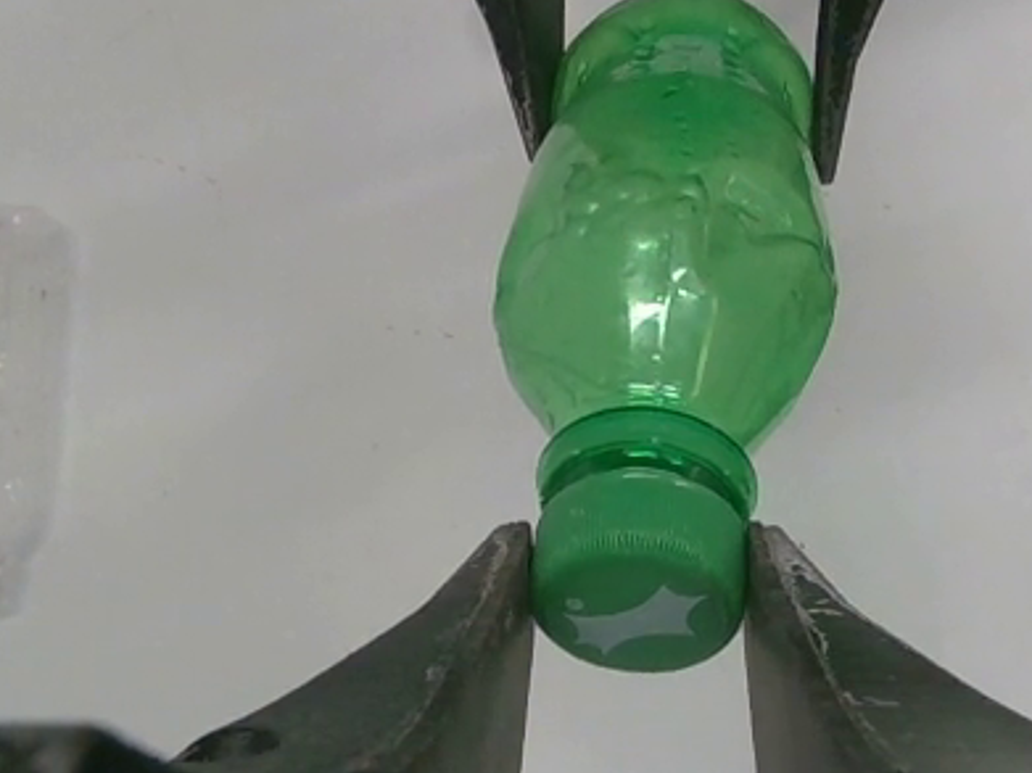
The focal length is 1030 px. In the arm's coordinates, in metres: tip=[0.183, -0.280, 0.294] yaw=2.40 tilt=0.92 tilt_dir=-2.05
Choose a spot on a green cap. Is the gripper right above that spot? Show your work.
Green cap: at (640, 544)
Spot straight below the gripper: (640, 544)
Error right in the image ≈ 0.004 m
Error up in the image ≈ 0.001 m
Image right, in the arm's axes = (cos(yaw), sin(yaw)) = (cos(2.40), sin(2.40)) = (-0.737, 0.675)
Image up, in the arm's axes = (-sin(yaw), cos(yaw)) = (-0.675, -0.737)
Move = error right × image right + error up × image up = 0.004 × (-0.737, 0.675) + 0.001 × (-0.675, -0.737) = (-0.004, 0.002) m
New position = tip + move = (0.183, -0.280) + (-0.004, 0.002) = (0.179, -0.278) m
Length of the move = √((-0.004)² + 0.002²) = 0.004 m
Lined up (within 0.02 m)? 0.004 < 0.02, so yes
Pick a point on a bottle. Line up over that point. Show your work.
Bottle: at (663, 275)
Spot straight below the gripper: (640, 544)
Error right in the image ≈ -0.001 m
Error up in the image ≈ 0.041 m
Image right, in the arm's axes = (cos(yaw), sin(yaw)) = (cos(2.40), sin(2.40)) = (-0.737, 0.675)
Image up, in the arm's axes = (-sin(yaw), cos(yaw)) = (-0.675, -0.737)
Move = error right × image right + error up × image up = -0.001 × (-0.737, 0.675) + 0.041 × (-0.675, -0.737) = (-0.027, -0.031) m
New position = tip + move = (0.183, -0.280) + (-0.027, -0.031) = (0.156, -0.311) m
Length of the move = √((-0.027)² + (-0.031)²) = 0.041 m
Already lined up (within 0.02 m)? 0.041 ≥ 0.02, so no
